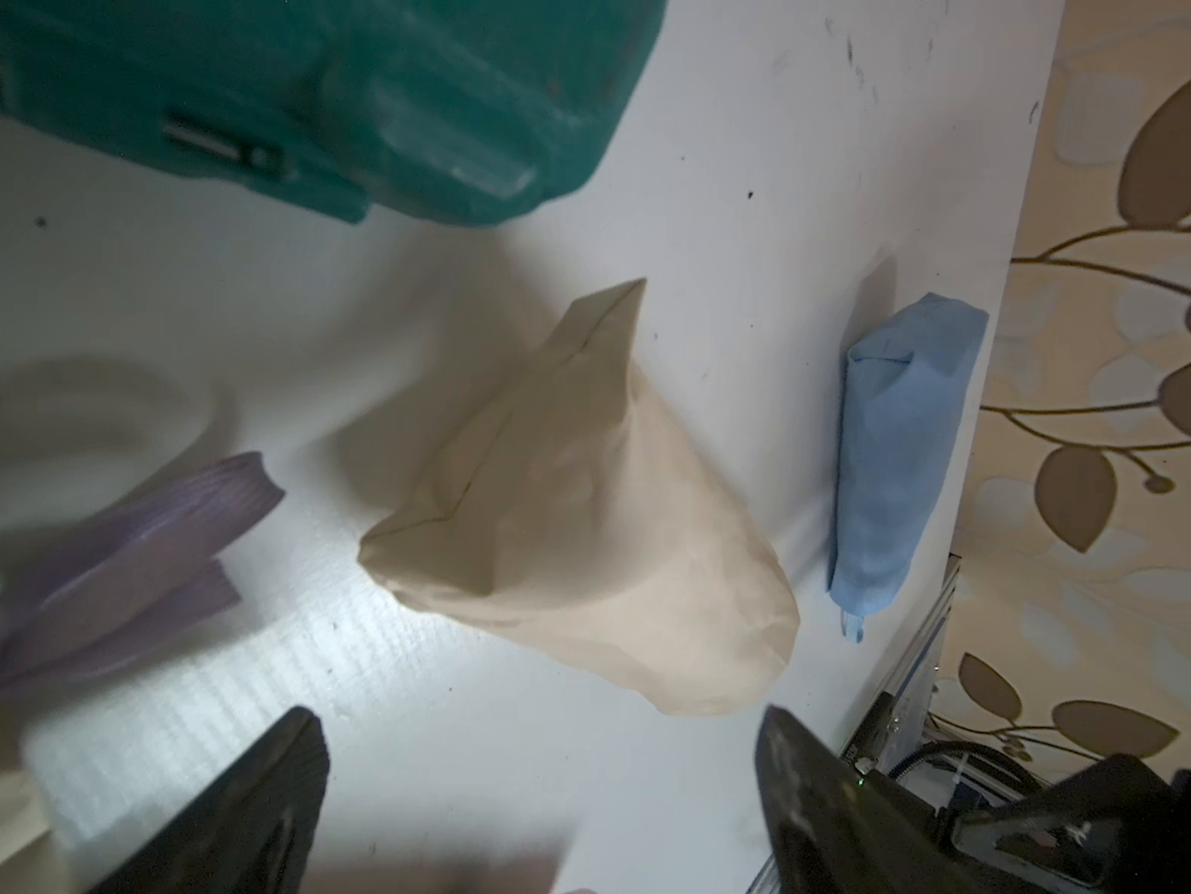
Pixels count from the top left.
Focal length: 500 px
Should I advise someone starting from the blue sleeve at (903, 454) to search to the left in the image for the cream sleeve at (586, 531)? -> Yes.
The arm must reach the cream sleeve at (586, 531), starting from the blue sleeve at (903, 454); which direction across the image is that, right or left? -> Left.
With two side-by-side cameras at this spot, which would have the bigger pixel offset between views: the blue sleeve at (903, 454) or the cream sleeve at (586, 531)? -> The cream sleeve.
